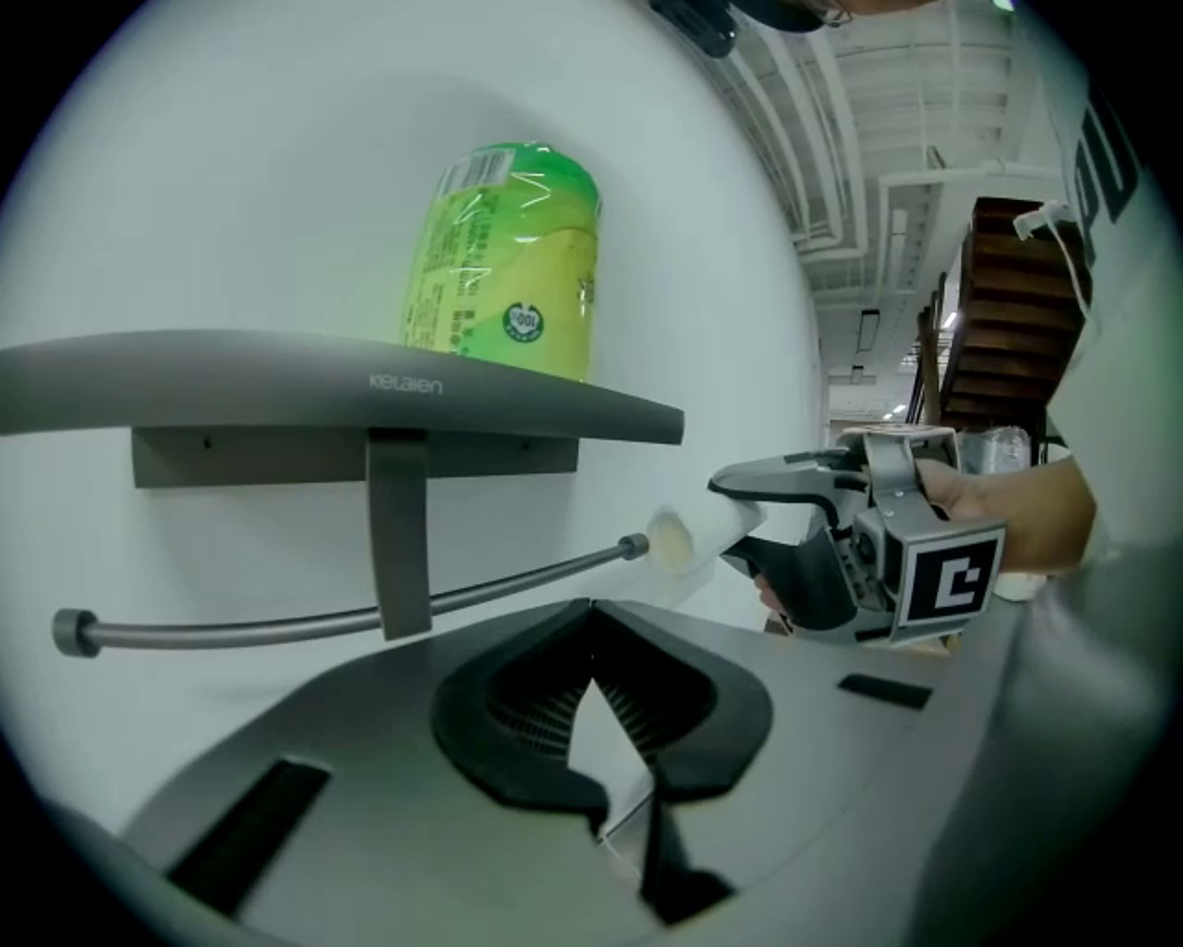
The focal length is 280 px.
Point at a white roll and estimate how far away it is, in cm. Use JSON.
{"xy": [688, 533], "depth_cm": 16.7}
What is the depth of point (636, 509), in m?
0.287
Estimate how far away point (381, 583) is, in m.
0.071
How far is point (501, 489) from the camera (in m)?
0.183
